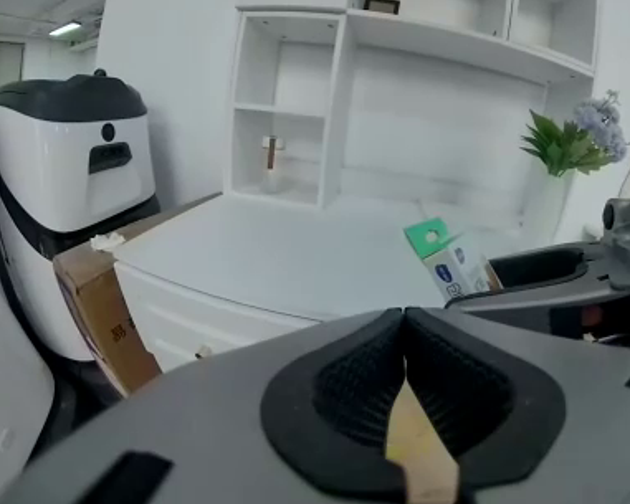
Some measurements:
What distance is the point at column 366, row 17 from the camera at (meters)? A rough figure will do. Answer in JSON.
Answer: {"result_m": 0.41}
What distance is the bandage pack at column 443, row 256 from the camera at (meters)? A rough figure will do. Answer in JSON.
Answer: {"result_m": 0.15}
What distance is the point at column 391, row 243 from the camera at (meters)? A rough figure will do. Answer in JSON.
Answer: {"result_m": 0.52}
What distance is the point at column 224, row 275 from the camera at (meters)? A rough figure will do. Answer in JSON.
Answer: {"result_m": 0.42}
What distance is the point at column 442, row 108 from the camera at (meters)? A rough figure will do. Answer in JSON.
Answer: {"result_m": 0.64}
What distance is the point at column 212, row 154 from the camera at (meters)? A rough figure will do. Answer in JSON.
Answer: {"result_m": 0.96}
